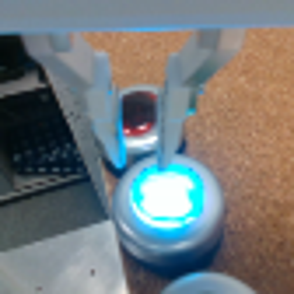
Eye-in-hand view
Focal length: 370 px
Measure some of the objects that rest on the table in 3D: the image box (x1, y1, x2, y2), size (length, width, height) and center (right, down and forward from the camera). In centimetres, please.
round silver push light: [112, 154, 224, 273]; [6.3, 6.1, 4.6]; [1.3, 4.1, 22.4] cm

